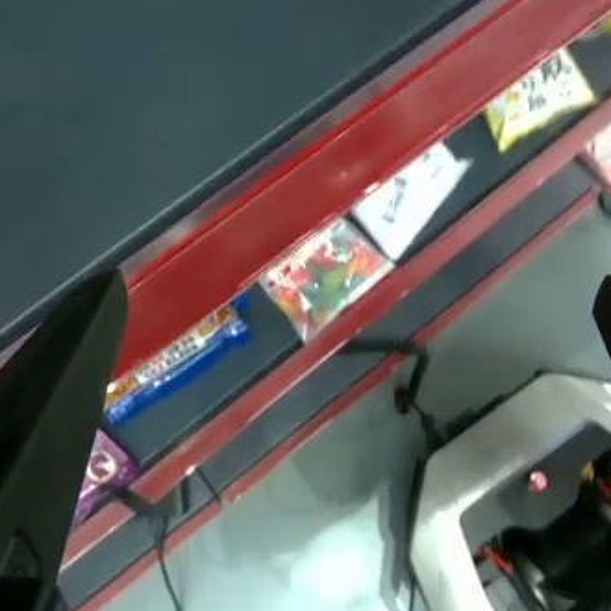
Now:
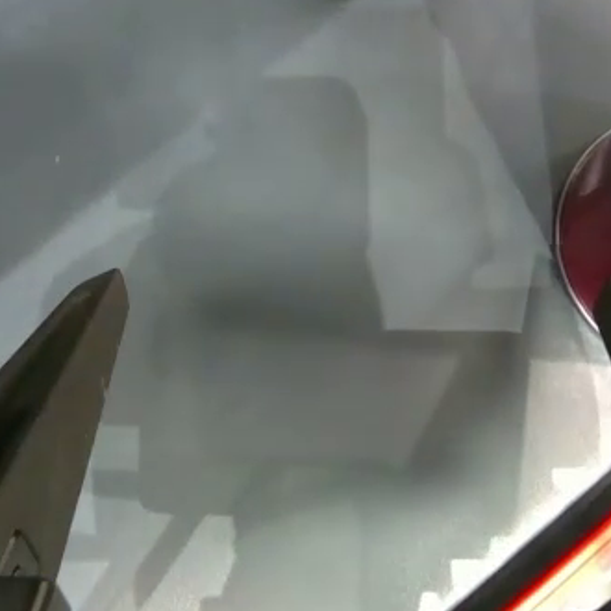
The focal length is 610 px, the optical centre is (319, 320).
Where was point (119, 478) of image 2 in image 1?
[164, 8]
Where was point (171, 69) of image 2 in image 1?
out of view
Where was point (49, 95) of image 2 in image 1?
out of view
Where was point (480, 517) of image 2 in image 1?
[390, 23]
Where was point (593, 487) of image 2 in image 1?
[459, 9]
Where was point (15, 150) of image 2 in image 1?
out of view
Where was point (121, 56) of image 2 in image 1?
out of view
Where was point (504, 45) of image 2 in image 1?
out of view
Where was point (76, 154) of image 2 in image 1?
out of view
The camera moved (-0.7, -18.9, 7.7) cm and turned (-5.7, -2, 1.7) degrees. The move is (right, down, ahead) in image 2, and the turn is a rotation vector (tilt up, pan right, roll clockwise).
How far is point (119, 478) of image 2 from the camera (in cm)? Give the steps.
Match in image 1: (164, 8)
Lens distortion: small
Corrected for the turn = (164, 8) rotated by (5.7, 2, -1.7) degrees = (168, -65)
Disparity in y = -65 − 478 = -543 px
Pixels from centre = -65 − 320 = -385 px
Depth = (focal length × move down − pixels from centre × move ahead) ÷ disparity = (610 × (-18.9) − (-385) × 7.7) ÷ (-543) = (-11529 − (-2964.5)) ÷ (-543) = -8564.5 ÷ (-543) = 15.8 cm
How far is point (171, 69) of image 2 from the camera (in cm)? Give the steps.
Match in image 1: out of view, so can't triangulate
Estimated depth ≈ 17.1 cm
